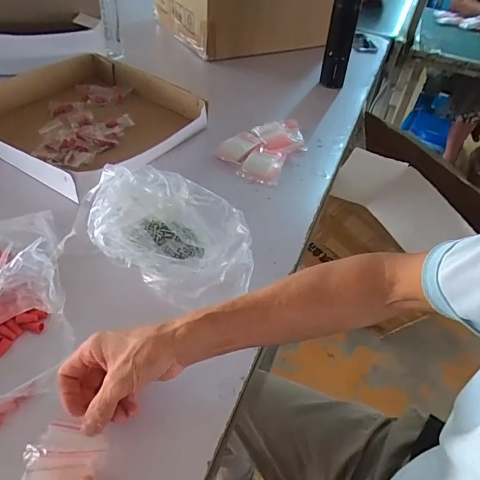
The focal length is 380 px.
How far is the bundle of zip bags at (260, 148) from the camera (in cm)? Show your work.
Endpoints: (216, 151), (304, 151)
Actual size ~ 17.9 cm
Apparent size = 304 - 216 = 88 px
Distance = focal length * actual size / apparent size = 380 * 17.9 / 88 = 77.3 cm
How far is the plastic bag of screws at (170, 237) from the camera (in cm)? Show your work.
Endpoints: (93, 193), (250, 278)
Actual size ~ 24.7 cm
Apparent size = sqrt((250 - 93)**2 + (278 - 193)**2) = 179 px
Distance = focal length * actual size / apparent size = 380 * 24.7 / 179 = 52.4 cm
